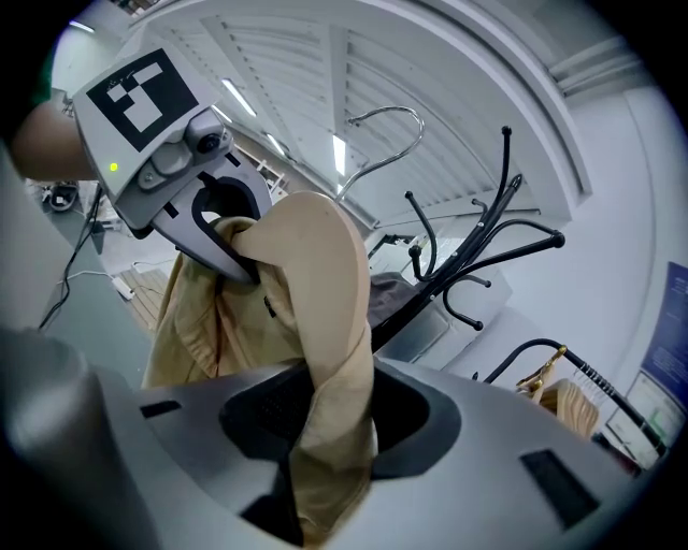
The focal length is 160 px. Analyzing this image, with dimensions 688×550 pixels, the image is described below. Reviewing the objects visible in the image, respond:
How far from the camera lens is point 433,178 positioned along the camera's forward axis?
66.59 inches

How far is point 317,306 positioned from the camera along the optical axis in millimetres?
83

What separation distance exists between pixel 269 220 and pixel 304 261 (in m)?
0.046

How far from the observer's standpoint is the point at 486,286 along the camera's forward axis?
39.0cm

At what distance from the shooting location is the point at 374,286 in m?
0.384

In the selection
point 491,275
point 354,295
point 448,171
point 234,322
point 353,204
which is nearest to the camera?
point 354,295

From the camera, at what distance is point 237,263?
118 millimetres

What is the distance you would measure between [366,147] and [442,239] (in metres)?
2.171

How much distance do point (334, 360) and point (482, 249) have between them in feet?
1.267

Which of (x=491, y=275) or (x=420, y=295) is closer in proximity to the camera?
(x=420, y=295)

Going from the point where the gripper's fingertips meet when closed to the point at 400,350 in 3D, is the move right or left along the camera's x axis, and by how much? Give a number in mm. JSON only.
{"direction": "right", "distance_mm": 250}

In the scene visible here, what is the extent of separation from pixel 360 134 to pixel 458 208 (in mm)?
1651

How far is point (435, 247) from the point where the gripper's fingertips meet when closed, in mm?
335

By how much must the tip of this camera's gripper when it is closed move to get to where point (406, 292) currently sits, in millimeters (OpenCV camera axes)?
(138, -18, 223)

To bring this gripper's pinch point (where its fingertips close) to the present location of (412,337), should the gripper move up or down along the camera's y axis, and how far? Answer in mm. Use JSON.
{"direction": "down", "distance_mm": 208}

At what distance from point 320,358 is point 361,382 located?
0.024 metres

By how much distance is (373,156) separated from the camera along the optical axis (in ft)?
7.167

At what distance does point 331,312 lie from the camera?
79mm

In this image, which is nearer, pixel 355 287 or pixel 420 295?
pixel 355 287

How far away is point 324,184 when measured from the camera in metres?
4.235

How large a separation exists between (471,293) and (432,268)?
428 millimetres

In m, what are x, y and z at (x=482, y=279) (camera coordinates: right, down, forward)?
(0.384, 0.010, 0.375)

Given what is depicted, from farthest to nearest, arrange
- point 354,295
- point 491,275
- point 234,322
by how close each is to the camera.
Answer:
1. point 491,275
2. point 234,322
3. point 354,295

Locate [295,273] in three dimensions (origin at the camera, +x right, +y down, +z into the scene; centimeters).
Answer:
(-2.9, -0.2, 9.2)

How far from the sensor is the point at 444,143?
43.30 inches

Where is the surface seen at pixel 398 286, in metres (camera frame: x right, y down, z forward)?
(0.117, 0.022, 0.343)

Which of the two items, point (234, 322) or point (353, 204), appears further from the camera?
point (353, 204)
